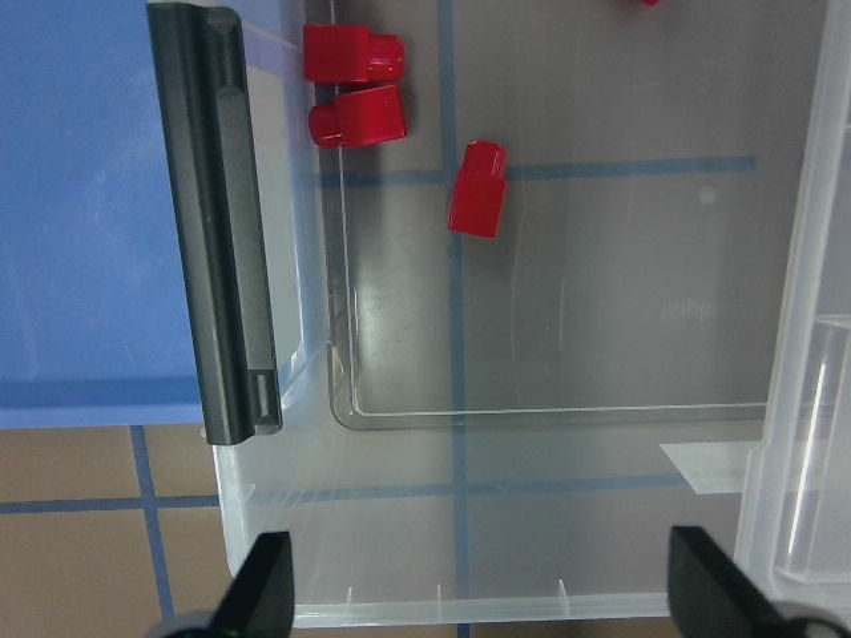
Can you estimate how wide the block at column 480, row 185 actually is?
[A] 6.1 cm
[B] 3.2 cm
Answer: [B]
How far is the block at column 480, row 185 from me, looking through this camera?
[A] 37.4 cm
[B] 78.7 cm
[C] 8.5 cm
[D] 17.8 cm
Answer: [A]
